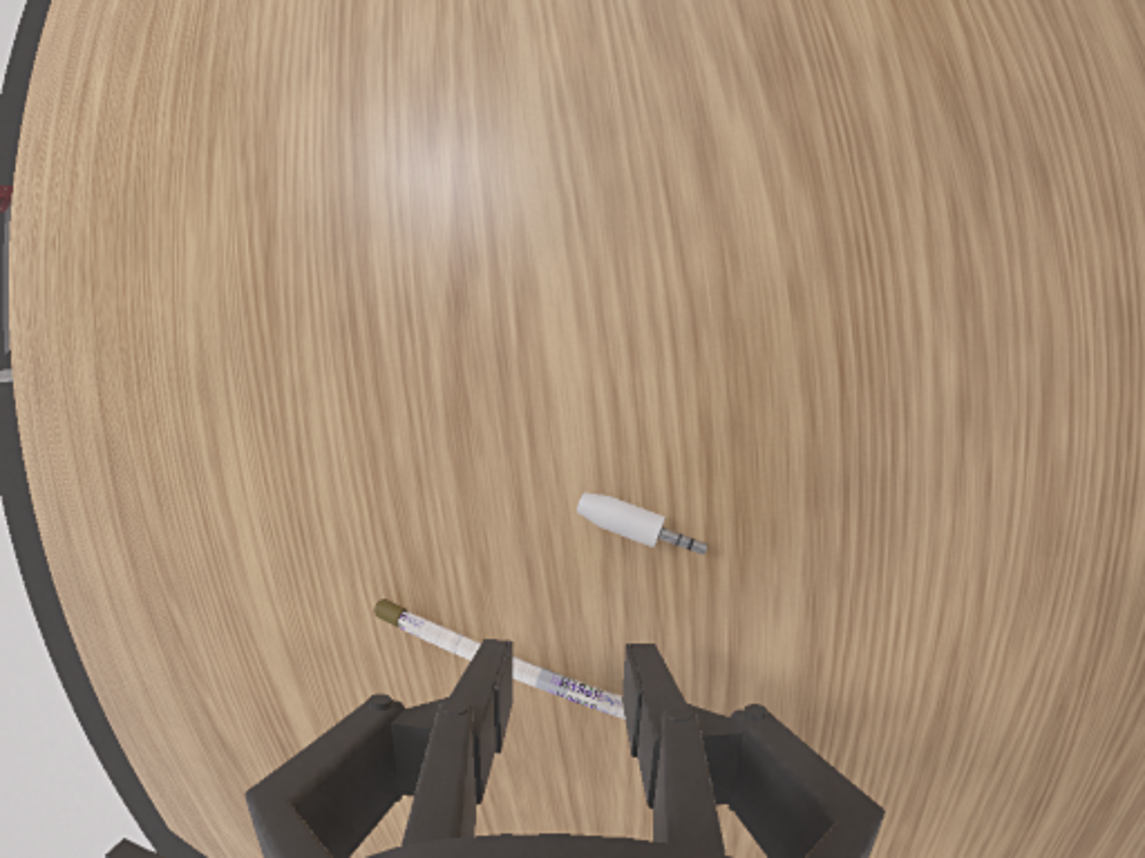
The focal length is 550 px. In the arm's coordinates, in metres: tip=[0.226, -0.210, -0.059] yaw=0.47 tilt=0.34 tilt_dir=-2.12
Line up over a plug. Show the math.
Plug: pixel (633, 521)
Where the gripper would land: (596, 623)
Error right in the picture ≈ 0.011 m
Error up in the picture ≈ 0.038 m
Picture right, in the arm's axes = (cos(yaw), sin(yaw)) = (cos(0.47), sin(0.47)) = (0.892, 0.453)
Picture up, in the arm's axes = (-sin(yaw), cos(yaw)) = (-0.453, 0.892)
Move = error right × picture right + error up × picture up = 0.011 × (0.892, 0.453) + 0.038 × (-0.453, 0.892) = (-0.007, 0.039) m
Goal = tip + move = (0.226, -0.210) + (-0.007, 0.039) = (0.219, -0.171) m
Distance to move = √((-0.007)² + 0.039²) = 0.040 m
Lined up before the move (within 0.02 m)? 0.040 ≥ 0.02, so no
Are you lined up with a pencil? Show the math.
Pencil: pixel (522, 666)
Where the gripper would land: (596, 623)
Error right in the picture ≈ -0.023 m
Error up in the picture ≈ -0.019 m
Picture right, in the arm's axes = (cos(yaw), sin(yaw)) = (cos(0.47), sin(0.47)) = (0.892, 0.453)
Picture up, in the arm's axes = (-sin(yaw), cos(yaw)) = (-0.453, 0.892)
Move = error right × picture right + error up × picture up = -0.023 × (0.892, 0.453) + (-0.019) × (-0.453, 0.892) = (-0.012, -0.027) m
Goal = tip + move = (0.226, -0.210) + (-0.012, -0.027) = (0.214, -0.237) m
Distance to move = √((-0.012)² + (-0.027)²) = 0.030 m
Lined up (within 0.02 m)? 0.030 ≥ 0.02, so no
